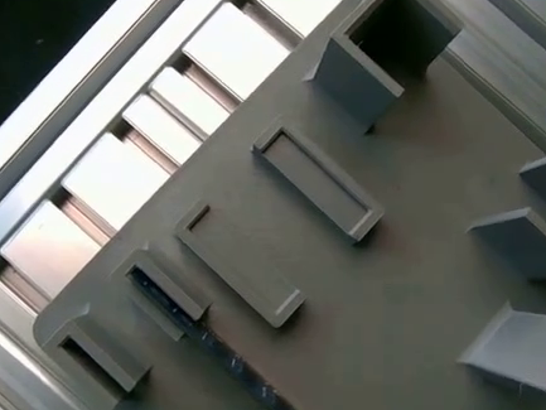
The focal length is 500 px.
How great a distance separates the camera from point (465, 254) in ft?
0.710

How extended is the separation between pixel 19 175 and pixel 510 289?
21.6 cm

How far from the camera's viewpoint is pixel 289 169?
0.205 meters

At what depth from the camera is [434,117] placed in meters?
0.224

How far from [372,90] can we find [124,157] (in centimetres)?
10.6

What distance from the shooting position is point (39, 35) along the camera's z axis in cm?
104.0

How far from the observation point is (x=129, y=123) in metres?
0.218

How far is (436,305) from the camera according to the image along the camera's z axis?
8.37 inches

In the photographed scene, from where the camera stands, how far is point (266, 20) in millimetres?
232

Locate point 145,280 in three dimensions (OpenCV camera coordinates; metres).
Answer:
(-0.047, 0.028, 0.182)

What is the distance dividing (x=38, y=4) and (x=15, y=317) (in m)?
1.040

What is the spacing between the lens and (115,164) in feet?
0.706

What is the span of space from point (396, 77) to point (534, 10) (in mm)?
74

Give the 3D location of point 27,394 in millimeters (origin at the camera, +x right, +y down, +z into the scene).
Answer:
(-104, 80, 198)

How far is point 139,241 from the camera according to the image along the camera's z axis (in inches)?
8.08

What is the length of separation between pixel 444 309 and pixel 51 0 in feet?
3.619

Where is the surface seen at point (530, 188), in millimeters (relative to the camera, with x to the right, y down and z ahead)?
(110, -7, 222)

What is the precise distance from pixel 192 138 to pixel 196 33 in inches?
1.86
